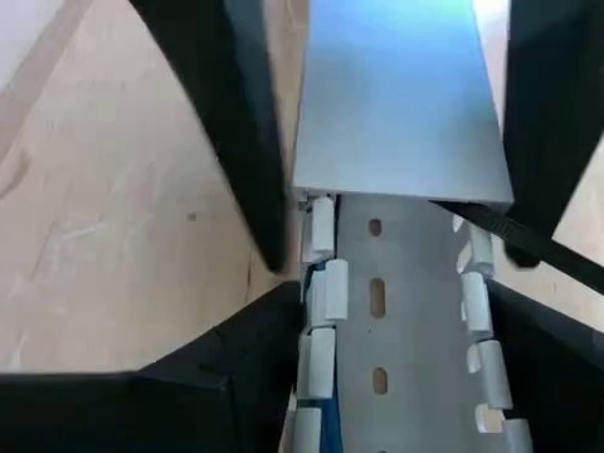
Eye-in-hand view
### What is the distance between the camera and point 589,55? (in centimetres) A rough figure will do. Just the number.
7

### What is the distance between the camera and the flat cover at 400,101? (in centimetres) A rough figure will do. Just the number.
10

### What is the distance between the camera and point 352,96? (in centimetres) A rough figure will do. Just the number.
10

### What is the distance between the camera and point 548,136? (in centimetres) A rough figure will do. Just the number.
7

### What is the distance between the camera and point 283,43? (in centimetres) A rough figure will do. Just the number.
18

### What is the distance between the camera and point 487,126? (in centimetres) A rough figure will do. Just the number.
9

